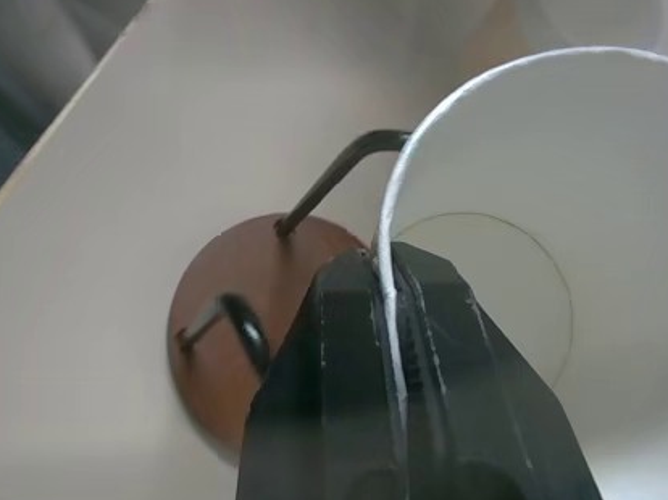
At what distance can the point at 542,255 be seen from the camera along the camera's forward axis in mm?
152

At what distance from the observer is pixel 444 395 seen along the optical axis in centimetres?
6.5

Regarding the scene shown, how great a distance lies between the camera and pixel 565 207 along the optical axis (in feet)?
0.455

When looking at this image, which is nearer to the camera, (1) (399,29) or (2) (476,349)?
(2) (476,349)

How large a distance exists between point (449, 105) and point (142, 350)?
0.667 ft

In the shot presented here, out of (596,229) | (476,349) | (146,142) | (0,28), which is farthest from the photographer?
(0,28)

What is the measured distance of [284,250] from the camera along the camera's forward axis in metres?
0.281

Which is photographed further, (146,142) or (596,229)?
(146,142)

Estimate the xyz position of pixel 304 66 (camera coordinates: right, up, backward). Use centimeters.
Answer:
(-1.5, 9.2, -31.3)

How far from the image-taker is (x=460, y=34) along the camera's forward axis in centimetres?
35.0

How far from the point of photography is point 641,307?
0.459 feet

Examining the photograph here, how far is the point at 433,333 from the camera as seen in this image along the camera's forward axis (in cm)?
7.0

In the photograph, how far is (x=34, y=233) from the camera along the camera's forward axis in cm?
25.4

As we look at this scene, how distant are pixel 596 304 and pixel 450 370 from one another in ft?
0.314

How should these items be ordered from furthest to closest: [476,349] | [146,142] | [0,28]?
[0,28]
[146,142]
[476,349]

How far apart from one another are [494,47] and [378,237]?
24.3cm

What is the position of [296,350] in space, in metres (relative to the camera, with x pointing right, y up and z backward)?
(-0.004, -0.011, -0.071)

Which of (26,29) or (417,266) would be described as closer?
(417,266)

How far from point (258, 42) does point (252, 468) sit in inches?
10.89

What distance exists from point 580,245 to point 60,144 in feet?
0.702

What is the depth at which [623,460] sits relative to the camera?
13.0 centimetres

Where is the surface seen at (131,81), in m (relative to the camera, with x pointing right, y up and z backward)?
(-0.092, 0.077, -0.282)

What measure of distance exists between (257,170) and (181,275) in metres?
0.060
